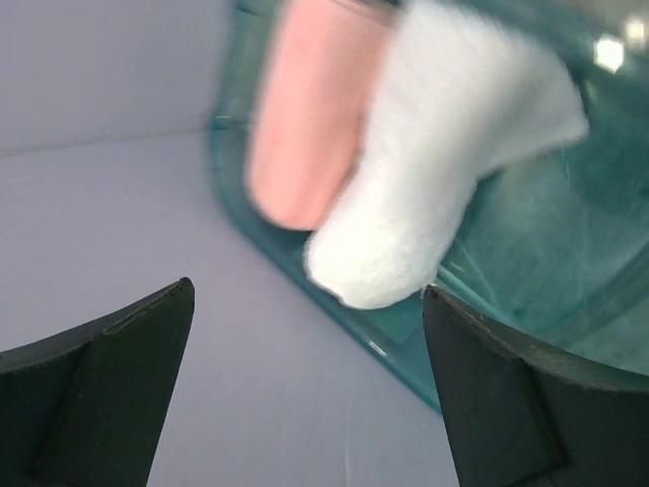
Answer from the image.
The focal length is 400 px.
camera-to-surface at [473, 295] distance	350 mm
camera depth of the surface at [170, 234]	341 mm
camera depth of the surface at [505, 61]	216 mm
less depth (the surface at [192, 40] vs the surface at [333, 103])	The surface at [333, 103]
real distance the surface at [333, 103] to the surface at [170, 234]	175 mm
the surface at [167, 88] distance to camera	401 mm
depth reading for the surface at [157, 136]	427 mm
